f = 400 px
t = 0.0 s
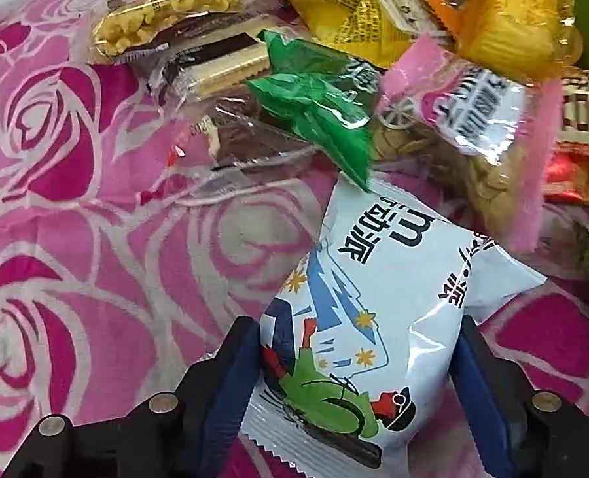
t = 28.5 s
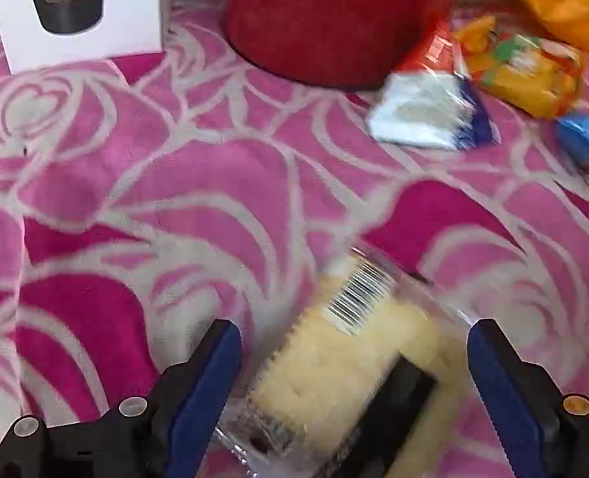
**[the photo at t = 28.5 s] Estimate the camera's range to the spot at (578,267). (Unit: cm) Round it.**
~15 centimetres.

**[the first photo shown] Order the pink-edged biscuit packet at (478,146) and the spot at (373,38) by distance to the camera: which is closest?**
The pink-edged biscuit packet at (478,146).

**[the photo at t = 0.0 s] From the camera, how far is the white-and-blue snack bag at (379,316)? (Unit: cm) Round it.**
~10 centimetres.

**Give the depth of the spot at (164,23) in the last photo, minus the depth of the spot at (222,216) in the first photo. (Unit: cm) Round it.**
3 centimetres.

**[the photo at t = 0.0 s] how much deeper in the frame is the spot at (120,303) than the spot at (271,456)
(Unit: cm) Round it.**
~3 centimetres.

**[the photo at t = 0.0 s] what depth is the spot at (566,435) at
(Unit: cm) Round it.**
~6 centimetres.

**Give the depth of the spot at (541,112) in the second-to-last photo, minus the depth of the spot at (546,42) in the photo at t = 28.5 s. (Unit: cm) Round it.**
-6 centimetres.

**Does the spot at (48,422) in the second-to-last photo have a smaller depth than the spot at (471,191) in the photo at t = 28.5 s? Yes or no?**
Yes.

